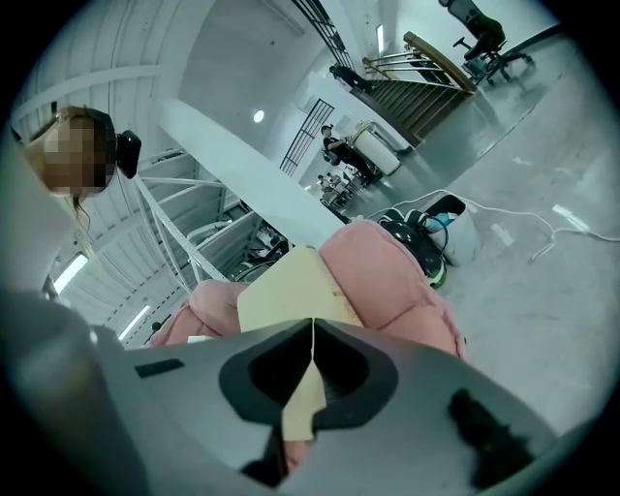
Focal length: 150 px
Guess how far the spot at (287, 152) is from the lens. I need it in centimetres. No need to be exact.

608 cm

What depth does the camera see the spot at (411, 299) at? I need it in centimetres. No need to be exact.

18 cm

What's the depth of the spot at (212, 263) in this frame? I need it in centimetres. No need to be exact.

92 cm

